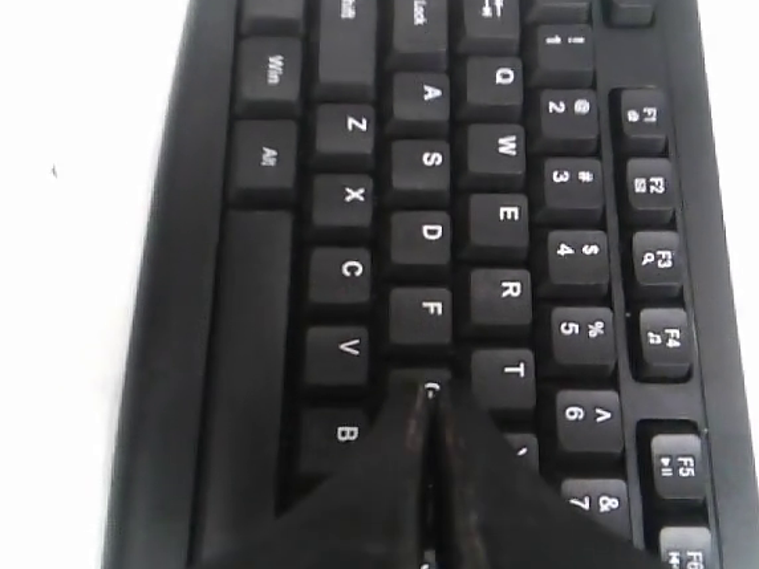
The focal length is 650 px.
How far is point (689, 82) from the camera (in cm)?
17.3
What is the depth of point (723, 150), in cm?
19.2
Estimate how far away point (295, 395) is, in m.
0.15
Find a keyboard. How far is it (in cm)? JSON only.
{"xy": [429, 186], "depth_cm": 16.1}
